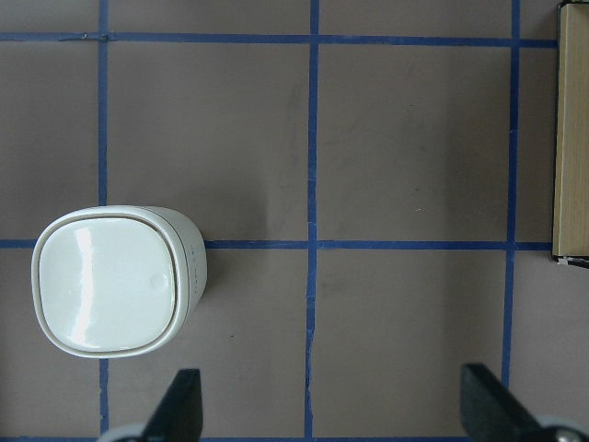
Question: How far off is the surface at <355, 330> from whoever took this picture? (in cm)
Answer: 50.3 centimeters.

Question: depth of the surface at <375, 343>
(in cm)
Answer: 50.4 centimeters.

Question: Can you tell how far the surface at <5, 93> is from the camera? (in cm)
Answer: 47.9 centimeters.

